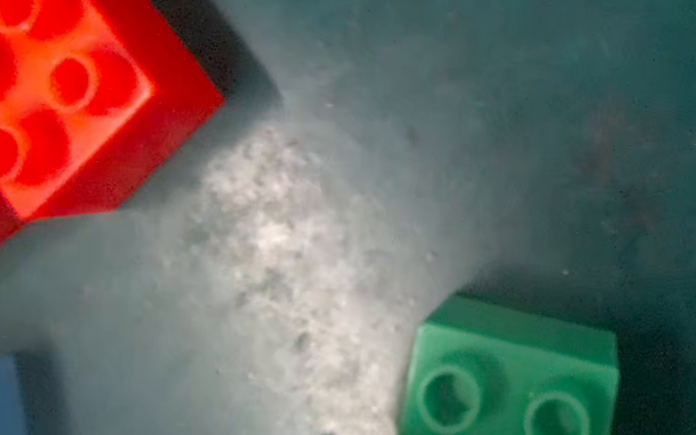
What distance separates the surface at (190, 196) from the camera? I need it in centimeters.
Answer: 13.7 centimeters.
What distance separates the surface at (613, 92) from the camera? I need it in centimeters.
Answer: 10.5 centimeters.
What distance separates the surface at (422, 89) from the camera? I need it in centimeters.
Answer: 11.9 centimeters.
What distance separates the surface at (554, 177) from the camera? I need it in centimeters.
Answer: 11.0 centimeters.
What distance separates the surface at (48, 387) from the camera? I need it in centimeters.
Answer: 15.1 centimeters.
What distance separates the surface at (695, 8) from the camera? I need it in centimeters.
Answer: 9.8 centimeters.
